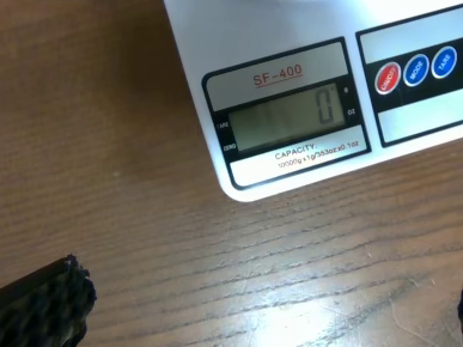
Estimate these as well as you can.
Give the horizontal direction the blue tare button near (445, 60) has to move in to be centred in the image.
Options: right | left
left
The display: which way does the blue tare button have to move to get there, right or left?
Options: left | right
left
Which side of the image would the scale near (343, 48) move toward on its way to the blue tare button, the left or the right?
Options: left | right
right
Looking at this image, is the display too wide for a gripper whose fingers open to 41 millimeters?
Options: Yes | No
No
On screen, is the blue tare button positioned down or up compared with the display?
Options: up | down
up
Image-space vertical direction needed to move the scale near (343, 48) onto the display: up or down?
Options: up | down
down
